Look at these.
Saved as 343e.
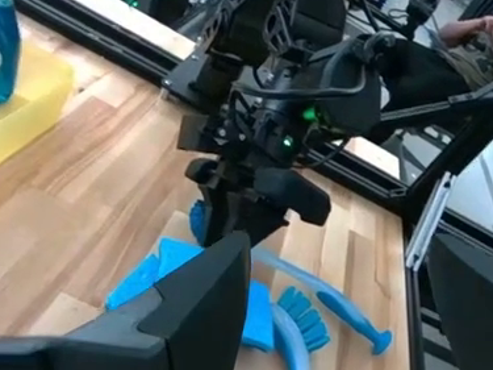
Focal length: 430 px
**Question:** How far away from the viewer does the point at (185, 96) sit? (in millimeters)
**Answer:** 635 millimetres

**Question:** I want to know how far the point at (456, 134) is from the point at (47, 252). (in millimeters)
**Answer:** 527 millimetres

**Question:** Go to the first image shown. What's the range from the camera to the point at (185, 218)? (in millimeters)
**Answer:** 499 millimetres

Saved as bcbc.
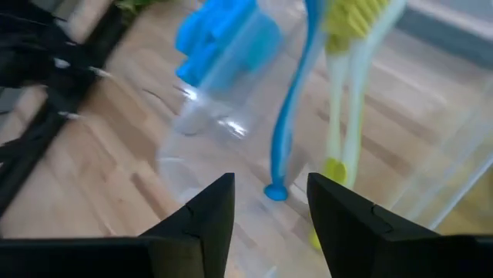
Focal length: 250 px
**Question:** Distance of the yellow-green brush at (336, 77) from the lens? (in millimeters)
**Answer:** 245 millimetres

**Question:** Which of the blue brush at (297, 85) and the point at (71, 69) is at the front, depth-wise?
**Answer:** the blue brush at (297, 85)

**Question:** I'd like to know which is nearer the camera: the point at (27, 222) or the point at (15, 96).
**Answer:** the point at (27, 222)

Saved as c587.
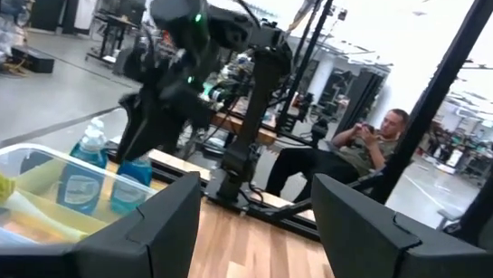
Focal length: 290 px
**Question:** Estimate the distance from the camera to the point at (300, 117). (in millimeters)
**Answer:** 2465 millimetres

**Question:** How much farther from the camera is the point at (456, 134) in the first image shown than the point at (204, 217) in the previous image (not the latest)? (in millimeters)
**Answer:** 513 millimetres

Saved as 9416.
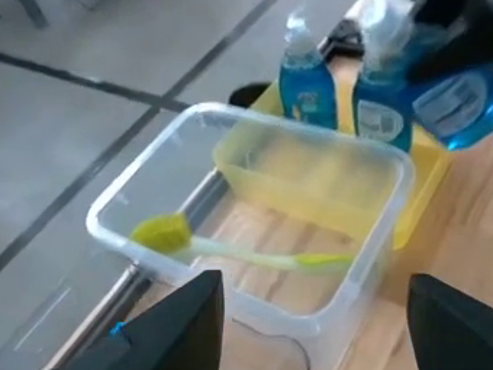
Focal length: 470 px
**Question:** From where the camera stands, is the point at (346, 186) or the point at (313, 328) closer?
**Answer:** the point at (313, 328)

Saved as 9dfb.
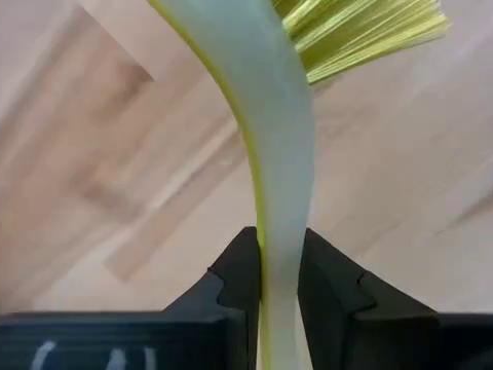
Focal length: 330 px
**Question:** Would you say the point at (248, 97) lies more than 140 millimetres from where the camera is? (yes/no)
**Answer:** no

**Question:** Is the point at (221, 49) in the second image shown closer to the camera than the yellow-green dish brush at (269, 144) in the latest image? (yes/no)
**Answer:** no

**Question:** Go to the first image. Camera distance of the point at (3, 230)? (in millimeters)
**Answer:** 408 millimetres

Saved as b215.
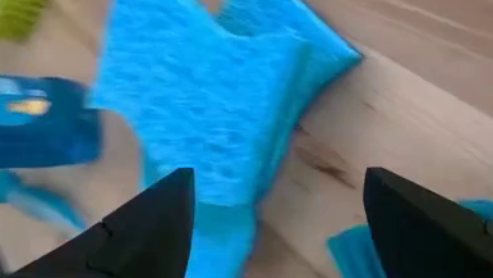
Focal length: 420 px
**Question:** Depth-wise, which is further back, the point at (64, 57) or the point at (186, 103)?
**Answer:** the point at (64, 57)

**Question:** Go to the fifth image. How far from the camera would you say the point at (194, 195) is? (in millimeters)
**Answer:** 173 millimetres

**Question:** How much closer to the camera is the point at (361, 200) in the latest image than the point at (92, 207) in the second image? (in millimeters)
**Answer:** 273 millimetres

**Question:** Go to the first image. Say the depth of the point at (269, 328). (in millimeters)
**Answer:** 368 millimetres

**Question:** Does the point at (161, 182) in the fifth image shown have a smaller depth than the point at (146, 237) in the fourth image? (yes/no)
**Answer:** yes

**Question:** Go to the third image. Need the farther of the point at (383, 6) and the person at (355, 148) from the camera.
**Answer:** the point at (383, 6)

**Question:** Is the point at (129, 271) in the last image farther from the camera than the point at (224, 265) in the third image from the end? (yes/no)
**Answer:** no

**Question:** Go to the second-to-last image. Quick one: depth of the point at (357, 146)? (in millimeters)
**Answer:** 157 millimetres

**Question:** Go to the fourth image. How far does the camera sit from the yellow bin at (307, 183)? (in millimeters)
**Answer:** 497 millimetres

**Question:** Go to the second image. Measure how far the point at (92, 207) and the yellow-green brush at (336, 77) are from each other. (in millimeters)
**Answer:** 458 millimetres

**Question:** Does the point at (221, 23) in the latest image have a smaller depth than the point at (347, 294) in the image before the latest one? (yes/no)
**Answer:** no

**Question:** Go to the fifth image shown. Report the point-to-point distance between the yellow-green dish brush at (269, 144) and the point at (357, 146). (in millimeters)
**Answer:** 88 millimetres

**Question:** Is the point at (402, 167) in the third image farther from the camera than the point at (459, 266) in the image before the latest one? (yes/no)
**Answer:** yes

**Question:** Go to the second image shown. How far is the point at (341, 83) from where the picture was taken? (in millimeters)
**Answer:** 248 millimetres

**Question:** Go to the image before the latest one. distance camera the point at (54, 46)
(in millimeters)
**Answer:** 156 millimetres

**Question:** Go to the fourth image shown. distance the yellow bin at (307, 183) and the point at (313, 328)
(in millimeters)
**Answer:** 215 millimetres

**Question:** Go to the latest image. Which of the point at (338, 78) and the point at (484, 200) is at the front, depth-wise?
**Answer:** the point at (484, 200)

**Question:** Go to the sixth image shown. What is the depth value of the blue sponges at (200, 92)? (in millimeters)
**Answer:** 158 millimetres

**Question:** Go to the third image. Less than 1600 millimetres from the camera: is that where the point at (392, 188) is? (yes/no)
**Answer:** yes

